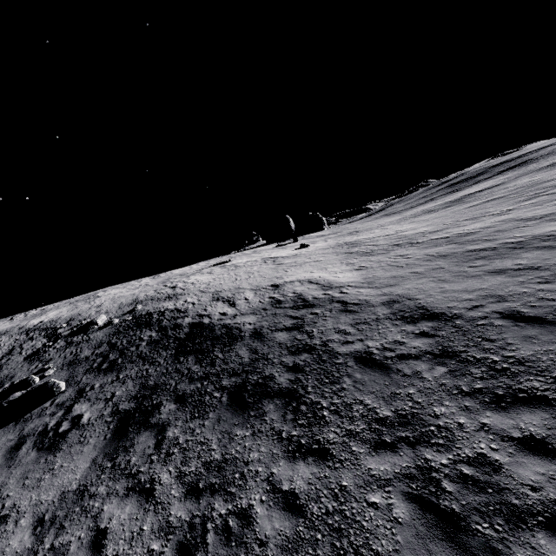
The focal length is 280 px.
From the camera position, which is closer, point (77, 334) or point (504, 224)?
point (504, 224)

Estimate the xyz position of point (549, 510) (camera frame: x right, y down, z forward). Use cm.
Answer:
(351, 301, 360)

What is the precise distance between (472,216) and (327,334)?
20.5 m

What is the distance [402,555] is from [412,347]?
5.04 m

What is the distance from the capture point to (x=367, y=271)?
54.5 ft

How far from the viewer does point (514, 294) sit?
8586 millimetres

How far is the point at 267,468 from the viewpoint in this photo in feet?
19.1

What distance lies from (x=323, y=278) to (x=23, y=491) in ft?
50.3

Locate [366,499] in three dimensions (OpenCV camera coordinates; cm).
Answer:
(144, 361, 454)

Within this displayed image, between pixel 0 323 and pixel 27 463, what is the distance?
34.0 meters

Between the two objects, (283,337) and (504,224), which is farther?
(504,224)

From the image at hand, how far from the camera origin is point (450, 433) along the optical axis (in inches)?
200

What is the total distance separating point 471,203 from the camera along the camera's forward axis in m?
32.5

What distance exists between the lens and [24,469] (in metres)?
8.55

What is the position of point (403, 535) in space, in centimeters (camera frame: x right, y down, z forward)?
(177, 362, 391)

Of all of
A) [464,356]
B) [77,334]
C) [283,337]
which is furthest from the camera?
[77,334]

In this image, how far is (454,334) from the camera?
25.6ft

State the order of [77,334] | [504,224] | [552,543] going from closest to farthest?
[552,543] → [504,224] → [77,334]

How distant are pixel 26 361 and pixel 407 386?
21343 mm

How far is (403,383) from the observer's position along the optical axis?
6738mm

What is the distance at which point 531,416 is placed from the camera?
15.8 feet

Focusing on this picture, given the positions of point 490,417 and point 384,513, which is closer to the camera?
point 384,513

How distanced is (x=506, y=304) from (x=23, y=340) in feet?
95.4
